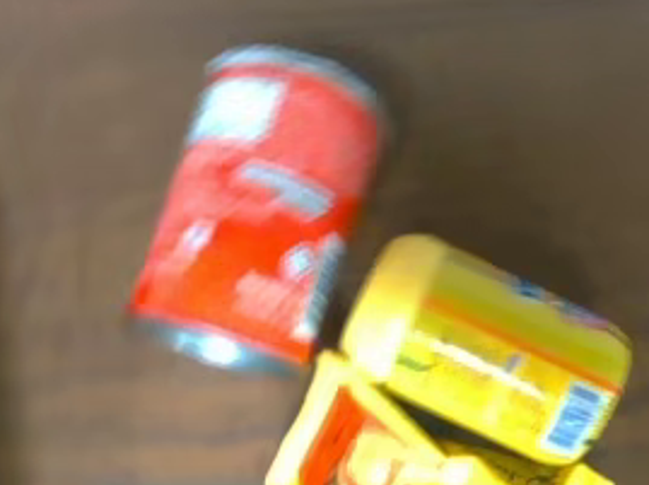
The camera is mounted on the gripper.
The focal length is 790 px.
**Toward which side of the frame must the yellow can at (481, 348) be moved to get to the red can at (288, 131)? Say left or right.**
Left.

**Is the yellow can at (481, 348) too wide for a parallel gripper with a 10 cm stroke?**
No.

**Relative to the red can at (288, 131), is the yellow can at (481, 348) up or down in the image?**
Down.

